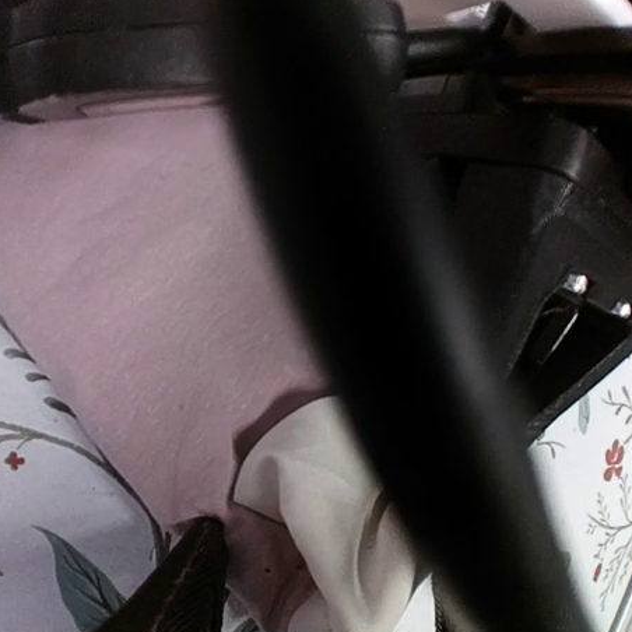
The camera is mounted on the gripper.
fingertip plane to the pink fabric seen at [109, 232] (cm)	3.4
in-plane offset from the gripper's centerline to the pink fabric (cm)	left by 5.0 and up by 5.8
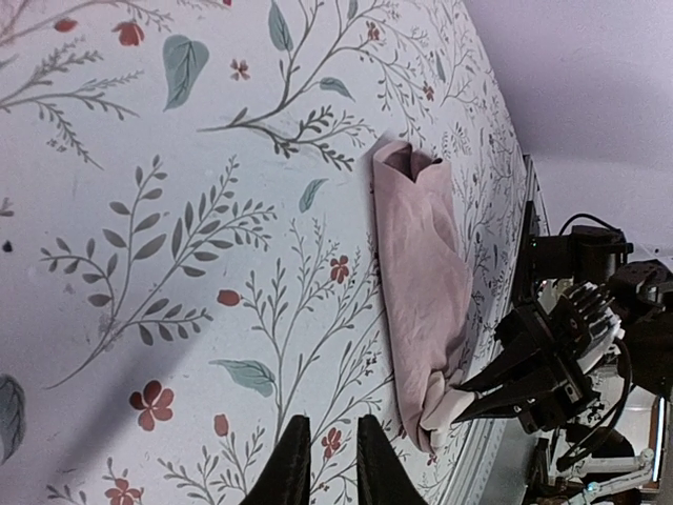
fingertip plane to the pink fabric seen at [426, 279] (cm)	12.9
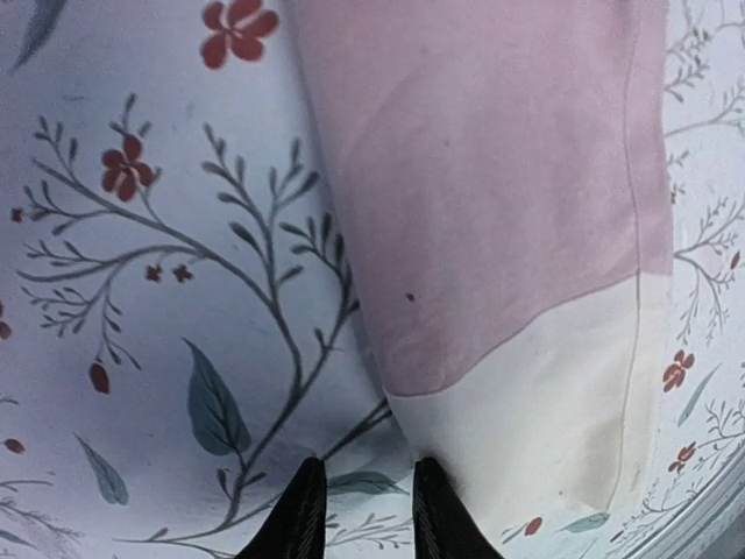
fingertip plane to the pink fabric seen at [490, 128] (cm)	2.3
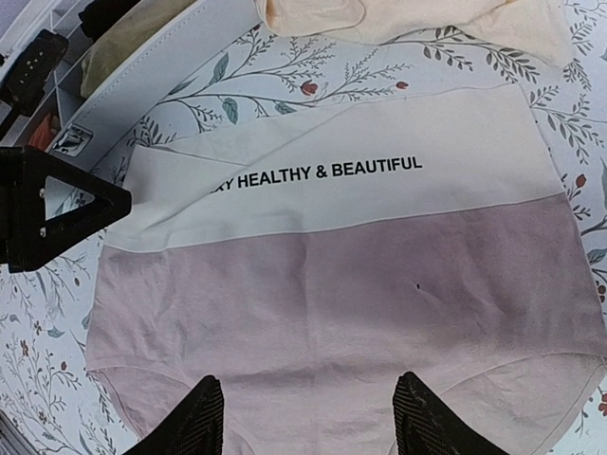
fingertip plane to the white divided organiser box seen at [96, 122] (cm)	15.1
